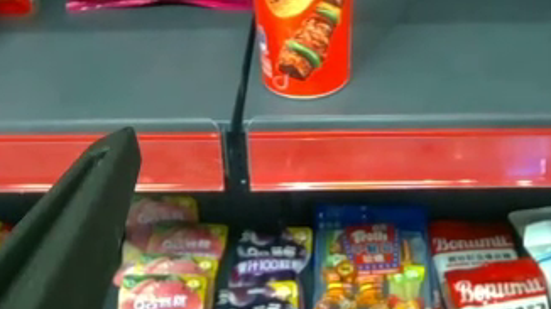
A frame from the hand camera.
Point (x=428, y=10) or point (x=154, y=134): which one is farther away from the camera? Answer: Point (x=428, y=10).
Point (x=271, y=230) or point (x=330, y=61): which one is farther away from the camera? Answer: Point (x=271, y=230).
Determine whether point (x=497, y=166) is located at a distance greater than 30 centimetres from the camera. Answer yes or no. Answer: Yes.
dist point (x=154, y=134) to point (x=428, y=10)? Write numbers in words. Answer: Twenty-seven centimetres.
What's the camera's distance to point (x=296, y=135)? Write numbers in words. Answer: Thirty-six centimetres.
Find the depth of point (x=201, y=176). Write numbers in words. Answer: Thirty-eight centimetres.
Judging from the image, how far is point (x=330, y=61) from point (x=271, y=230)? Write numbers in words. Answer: Forty-six centimetres.
